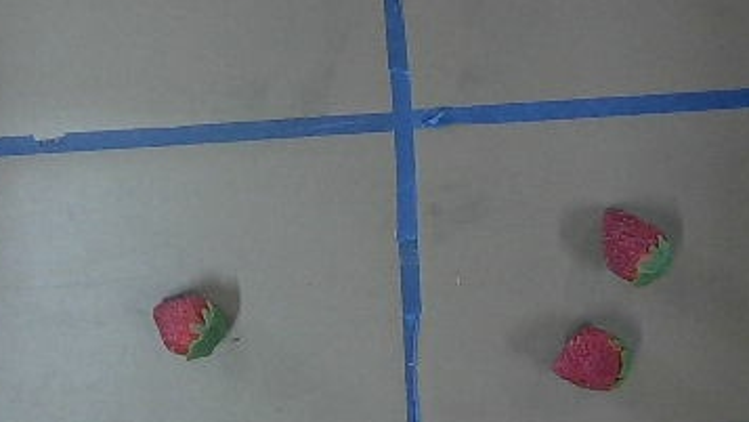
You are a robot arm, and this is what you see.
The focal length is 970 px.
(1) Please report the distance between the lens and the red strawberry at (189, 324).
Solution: Roughly 48.0cm.
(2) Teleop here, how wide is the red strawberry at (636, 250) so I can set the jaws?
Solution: Roughly 3.3cm.
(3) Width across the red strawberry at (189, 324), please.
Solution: Roughly 3.3cm.
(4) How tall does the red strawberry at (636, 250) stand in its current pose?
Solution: Roughly 3.2cm.
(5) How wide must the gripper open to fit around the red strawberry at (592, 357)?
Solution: Roughly 3.3cm.
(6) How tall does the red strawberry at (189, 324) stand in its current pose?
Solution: Roughly 2.8cm.
